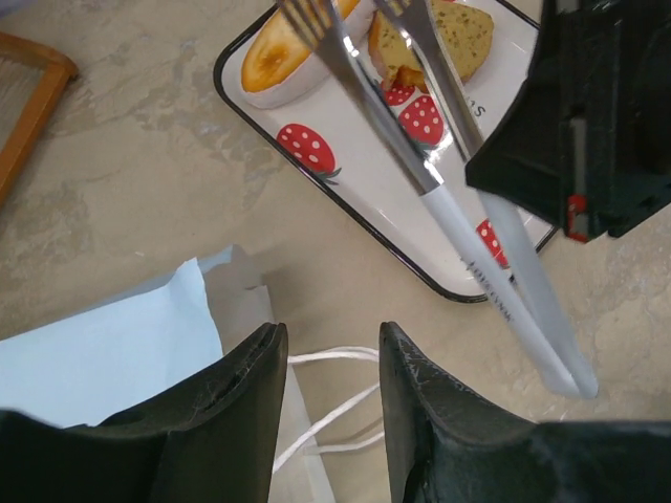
depth order the spot at pixel (294, 379) vs the spot at pixel (137, 301) - farther	the spot at pixel (294, 379)
lens-to-spot at pixel (344, 124) distance	440 millimeters
3D dist the spot at pixel (317, 258) to the spot at pixel (155, 178)	179 millimeters
farther target (the spot at pixel (284, 346), the spot at pixel (155, 178))	the spot at pixel (155, 178)
camera-to-spot at pixel (101, 274) distance	428 millimeters
